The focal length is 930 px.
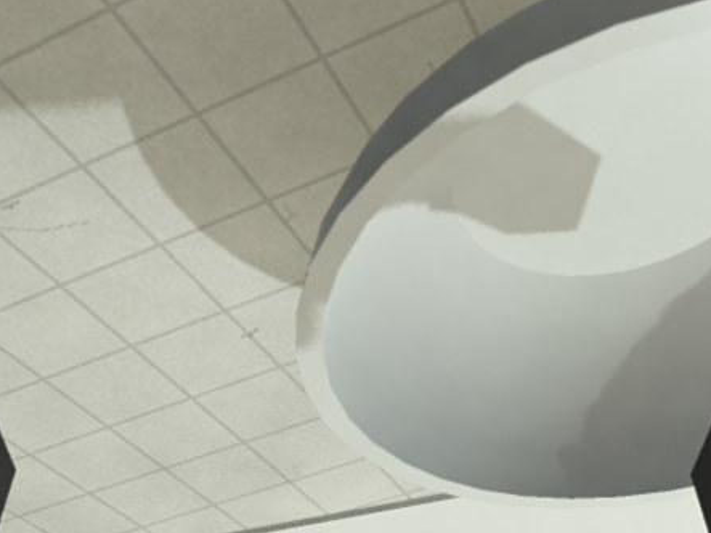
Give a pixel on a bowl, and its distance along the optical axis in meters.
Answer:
(602, 238), 0.133 meters

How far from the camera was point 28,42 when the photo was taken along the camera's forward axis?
0.106 m

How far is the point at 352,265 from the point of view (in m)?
0.113

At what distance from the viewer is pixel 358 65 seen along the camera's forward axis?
4.41 inches

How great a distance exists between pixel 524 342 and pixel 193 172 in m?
0.055

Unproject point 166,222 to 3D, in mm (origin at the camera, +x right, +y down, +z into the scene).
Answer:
(-27, -6, 130)

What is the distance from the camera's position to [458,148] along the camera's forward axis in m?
0.118

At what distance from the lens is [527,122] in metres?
0.116

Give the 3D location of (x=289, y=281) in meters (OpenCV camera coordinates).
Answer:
(-0.010, 0.002, 0.142)

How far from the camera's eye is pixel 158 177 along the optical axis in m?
0.124

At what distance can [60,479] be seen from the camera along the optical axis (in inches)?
7.13

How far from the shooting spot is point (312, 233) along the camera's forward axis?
13.4 centimetres
